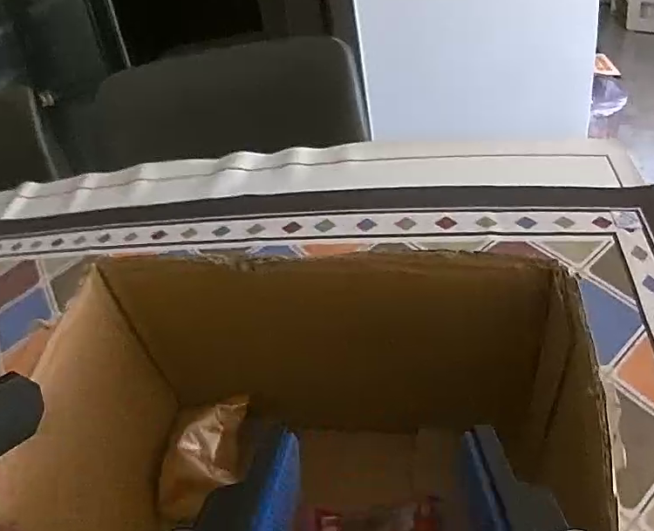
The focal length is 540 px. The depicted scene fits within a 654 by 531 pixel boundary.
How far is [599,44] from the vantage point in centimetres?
260.8

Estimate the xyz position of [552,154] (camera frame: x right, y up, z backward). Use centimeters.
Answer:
(24.0, 12.2, -53.5)

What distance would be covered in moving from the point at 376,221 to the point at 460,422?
23.8cm

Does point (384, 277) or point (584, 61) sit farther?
point (584, 61)

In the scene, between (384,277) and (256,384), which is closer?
(384,277)

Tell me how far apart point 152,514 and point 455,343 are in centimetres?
21.0

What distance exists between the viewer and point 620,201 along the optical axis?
458 mm

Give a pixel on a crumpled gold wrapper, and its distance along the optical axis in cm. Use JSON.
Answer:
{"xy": [200, 455], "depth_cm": 28.3}

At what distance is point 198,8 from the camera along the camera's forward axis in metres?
3.026

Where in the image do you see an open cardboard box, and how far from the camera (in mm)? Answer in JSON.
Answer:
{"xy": [109, 359], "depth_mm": 269}

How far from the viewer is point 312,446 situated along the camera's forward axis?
321 millimetres

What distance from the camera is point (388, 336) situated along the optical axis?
0.253 metres

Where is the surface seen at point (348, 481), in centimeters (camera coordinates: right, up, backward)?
(1.1, -12.7, -30.0)

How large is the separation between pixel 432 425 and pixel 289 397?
87 mm

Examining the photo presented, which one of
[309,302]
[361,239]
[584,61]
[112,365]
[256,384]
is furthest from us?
[584,61]

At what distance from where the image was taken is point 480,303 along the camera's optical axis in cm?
22.8

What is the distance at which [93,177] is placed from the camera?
0.673 metres

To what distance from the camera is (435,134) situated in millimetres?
1389

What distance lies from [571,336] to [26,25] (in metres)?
1.843
